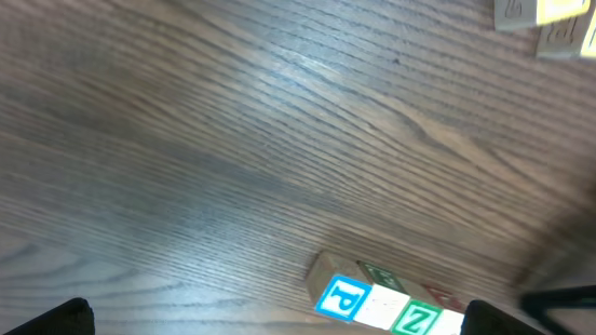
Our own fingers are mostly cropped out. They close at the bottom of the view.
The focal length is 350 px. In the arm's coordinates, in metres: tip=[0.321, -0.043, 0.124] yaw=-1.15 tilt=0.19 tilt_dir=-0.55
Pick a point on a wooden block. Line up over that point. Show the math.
Wooden block: at (579, 37)
Going straight down, the gripper lands at: (237, 177)
Error right in the image ≈ 0.186 m
Error up in the image ≈ 0.083 m
Image right, in the arm's axes = (cos(yaw), sin(yaw)) = (cos(-1.15), sin(-1.15)) = (0.408, -0.913)
Image up, in the arm's axes = (-sin(yaw), cos(yaw)) = (0.913, 0.408)
Move = error right * image right + error up * image up = 0.186 * (0.408, -0.913) + 0.083 * (0.913, 0.408) = (0.152, -0.136) m
Target = tip + move = (0.321, -0.043) + (0.152, -0.136) = (0.473, -0.179) m
Distance to move = sqrt(0.152^2 + (-0.136)^2) = 0.204 m
Already lined up (within 0.02 m)? 0.204 >= 0.02, so no
